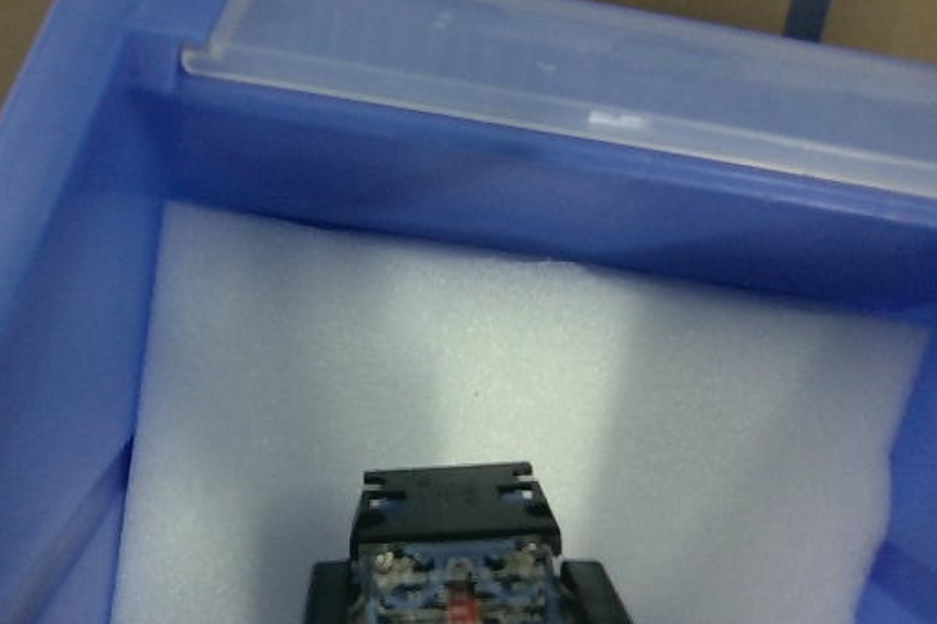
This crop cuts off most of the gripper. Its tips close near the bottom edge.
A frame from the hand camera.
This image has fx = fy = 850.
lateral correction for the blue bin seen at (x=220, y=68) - left
